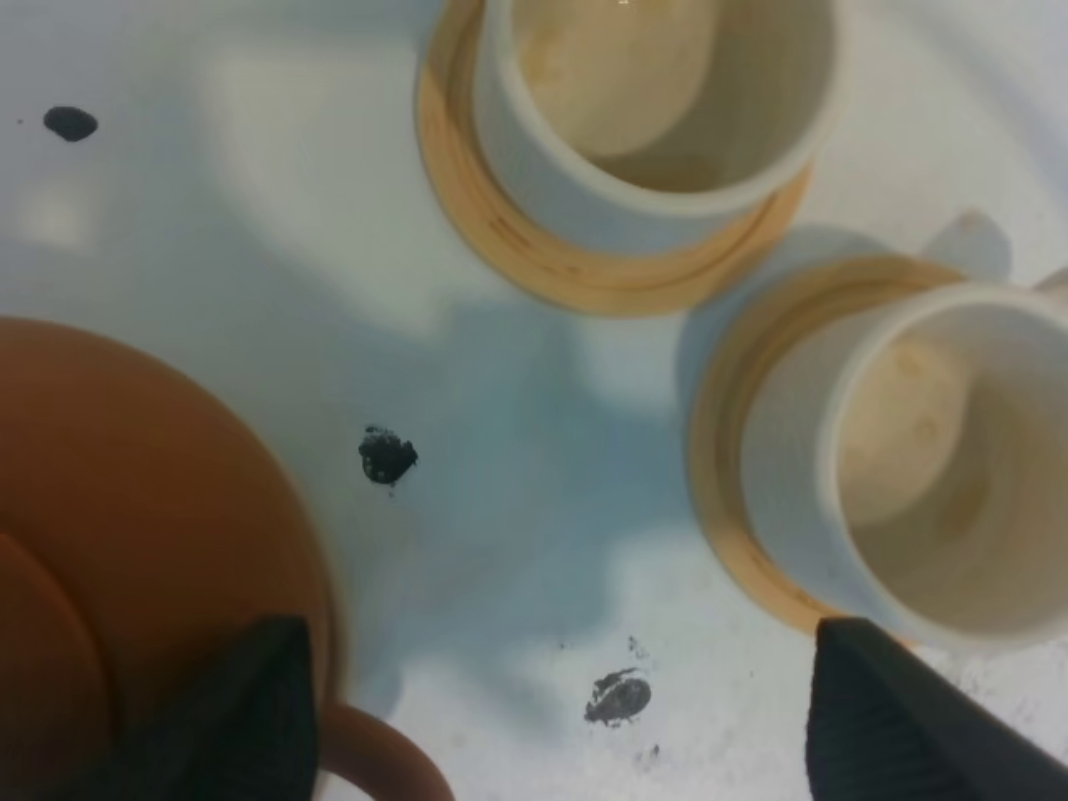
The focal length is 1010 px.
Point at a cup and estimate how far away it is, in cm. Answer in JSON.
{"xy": [639, 124], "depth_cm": 18.1}
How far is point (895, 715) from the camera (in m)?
0.09
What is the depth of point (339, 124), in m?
0.18
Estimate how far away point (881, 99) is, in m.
0.19
